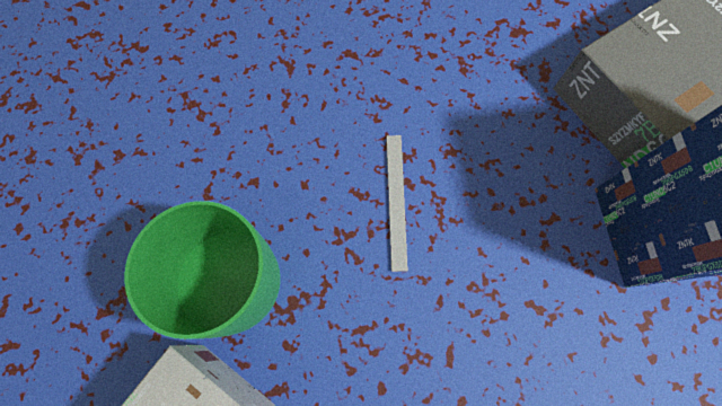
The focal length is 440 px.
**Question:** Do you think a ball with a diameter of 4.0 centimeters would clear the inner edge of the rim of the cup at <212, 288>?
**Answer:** yes

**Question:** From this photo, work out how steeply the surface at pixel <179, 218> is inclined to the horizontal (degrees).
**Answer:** 89°

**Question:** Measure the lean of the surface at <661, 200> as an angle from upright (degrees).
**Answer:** 0°

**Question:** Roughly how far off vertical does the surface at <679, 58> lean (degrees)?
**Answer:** 90°

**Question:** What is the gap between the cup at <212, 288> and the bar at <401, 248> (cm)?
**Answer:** 7.8 centimeters

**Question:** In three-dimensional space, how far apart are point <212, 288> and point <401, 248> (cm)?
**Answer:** 13.4 centimeters

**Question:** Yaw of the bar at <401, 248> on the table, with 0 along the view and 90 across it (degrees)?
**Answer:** 1°

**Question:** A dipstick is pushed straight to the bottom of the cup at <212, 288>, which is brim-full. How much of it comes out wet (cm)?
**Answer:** 6.2 centimeters

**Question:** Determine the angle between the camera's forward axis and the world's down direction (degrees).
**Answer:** 17°

